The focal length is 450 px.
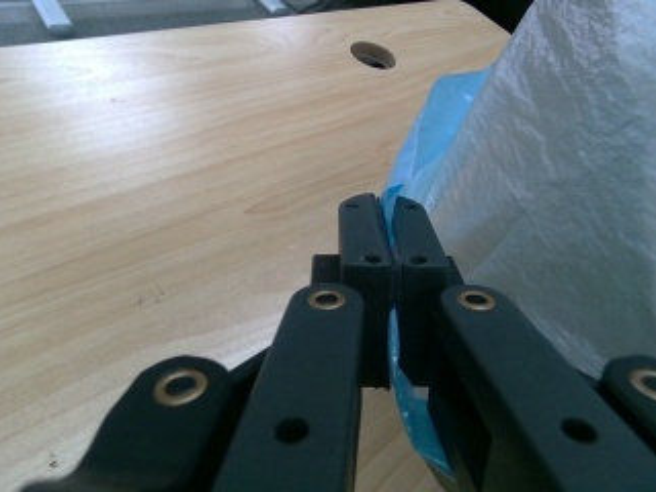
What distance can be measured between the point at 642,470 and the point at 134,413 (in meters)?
0.058

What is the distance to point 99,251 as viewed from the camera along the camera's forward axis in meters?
0.248

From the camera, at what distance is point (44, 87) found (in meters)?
0.314

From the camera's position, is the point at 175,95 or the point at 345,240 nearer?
the point at 345,240

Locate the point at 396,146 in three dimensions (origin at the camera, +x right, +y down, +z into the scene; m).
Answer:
(0.057, -0.083, 0.367)

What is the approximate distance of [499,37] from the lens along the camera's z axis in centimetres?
56.0

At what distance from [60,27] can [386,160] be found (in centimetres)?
138.4

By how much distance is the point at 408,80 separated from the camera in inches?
17.31

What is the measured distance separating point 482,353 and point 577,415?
0.014 m

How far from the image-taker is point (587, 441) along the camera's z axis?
0.050 m

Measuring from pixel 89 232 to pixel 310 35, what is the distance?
304 mm

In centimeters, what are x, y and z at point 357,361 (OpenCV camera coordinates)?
(0.4, 1.6, 6.3)

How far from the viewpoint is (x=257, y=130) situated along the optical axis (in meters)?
0.339

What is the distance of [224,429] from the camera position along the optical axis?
0.058m

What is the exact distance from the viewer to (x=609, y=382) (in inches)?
2.31

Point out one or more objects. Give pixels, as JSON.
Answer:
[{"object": "bag", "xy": [624, 185]}]

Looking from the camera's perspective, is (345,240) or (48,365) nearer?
(345,240)

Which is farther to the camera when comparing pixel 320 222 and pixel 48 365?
pixel 320 222
